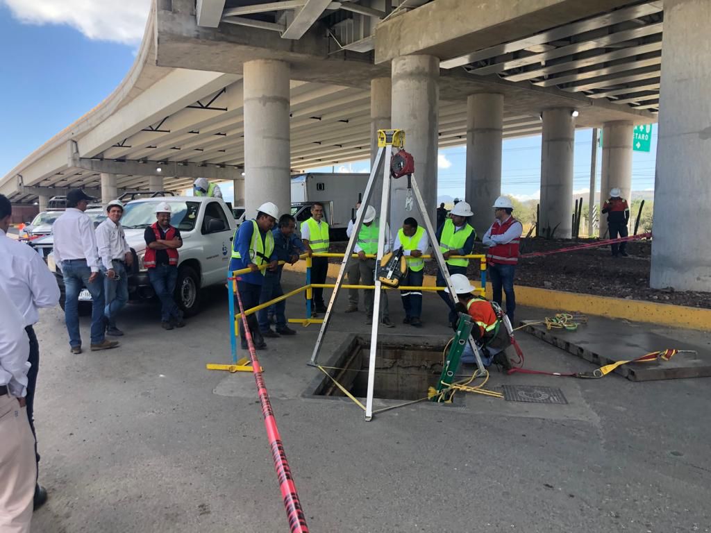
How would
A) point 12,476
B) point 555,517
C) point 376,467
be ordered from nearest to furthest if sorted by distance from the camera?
1. point 12,476
2. point 555,517
3. point 376,467

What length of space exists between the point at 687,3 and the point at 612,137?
19.7 m

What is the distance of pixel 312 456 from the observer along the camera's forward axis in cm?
374

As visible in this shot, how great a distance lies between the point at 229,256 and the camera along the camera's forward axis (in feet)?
31.5

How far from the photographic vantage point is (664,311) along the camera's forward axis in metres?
7.55

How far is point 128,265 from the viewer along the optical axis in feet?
24.0

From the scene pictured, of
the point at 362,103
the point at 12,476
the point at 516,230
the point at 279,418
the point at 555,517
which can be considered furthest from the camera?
the point at 362,103

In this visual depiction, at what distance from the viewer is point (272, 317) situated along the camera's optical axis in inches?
312

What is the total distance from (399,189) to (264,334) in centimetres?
620

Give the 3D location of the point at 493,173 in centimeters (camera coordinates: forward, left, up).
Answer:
(1944, -534, 359)

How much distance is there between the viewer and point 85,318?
8.46 meters

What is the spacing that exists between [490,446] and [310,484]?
1.44m

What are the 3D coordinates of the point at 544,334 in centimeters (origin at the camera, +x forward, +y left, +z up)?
(681, -257, -92)

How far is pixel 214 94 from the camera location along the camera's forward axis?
20.2m

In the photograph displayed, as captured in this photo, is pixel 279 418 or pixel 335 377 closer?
pixel 279 418

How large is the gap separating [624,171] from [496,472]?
26.8 metres

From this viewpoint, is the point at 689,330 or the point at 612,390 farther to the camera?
the point at 689,330

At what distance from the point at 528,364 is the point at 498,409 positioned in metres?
1.46

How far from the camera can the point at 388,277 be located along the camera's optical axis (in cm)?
477

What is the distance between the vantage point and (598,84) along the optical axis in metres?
19.1

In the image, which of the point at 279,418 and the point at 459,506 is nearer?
the point at 459,506

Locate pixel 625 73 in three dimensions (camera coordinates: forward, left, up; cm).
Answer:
(1728, -929, 664)

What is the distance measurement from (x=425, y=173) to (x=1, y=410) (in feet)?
35.8
